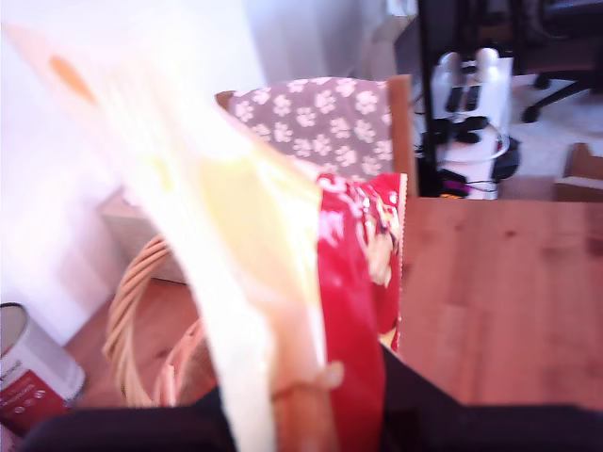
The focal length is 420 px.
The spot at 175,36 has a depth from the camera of 66.8 cm.
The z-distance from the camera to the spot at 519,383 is 38.8 cm.
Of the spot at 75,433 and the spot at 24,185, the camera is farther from the spot at 24,185.
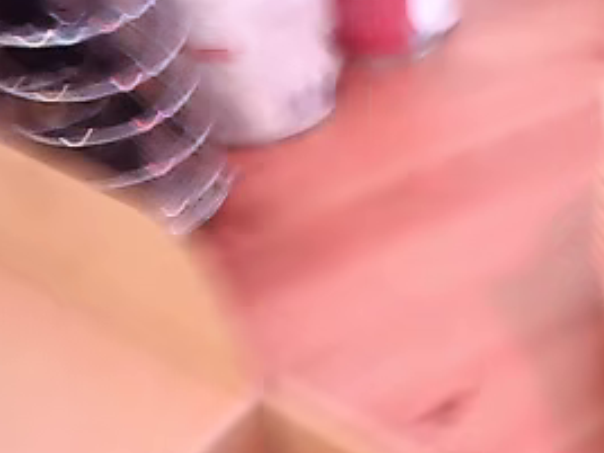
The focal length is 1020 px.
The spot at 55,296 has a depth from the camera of 39.7 cm.
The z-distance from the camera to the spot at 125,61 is 43.9 cm.
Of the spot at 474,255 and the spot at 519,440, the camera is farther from the spot at 474,255.
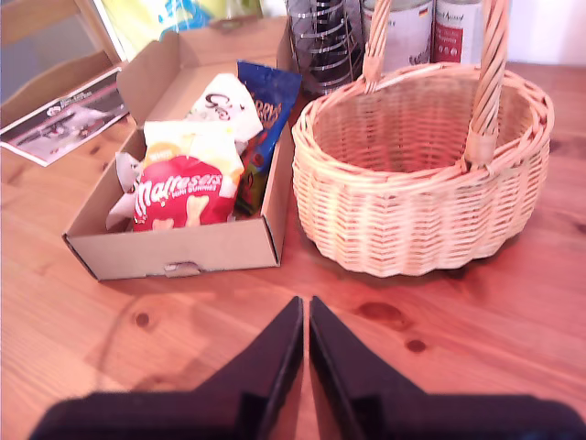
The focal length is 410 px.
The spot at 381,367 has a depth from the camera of 8.8 cm.
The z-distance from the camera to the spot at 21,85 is 81.2 cm.
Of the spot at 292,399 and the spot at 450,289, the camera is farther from the spot at 450,289.
